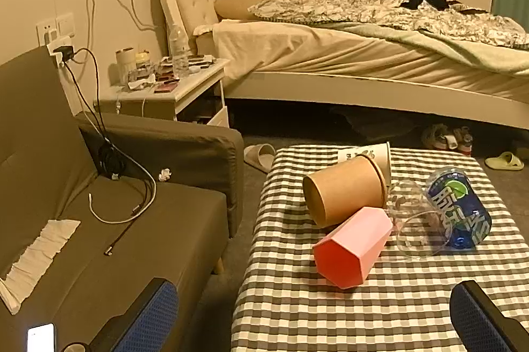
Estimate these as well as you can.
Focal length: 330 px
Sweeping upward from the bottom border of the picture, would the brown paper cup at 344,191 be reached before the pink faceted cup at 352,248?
no
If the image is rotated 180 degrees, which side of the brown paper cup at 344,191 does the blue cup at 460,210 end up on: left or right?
left
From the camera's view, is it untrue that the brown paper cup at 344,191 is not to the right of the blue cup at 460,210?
no
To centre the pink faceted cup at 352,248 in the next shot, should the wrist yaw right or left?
right
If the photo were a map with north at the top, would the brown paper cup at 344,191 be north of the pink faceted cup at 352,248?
yes
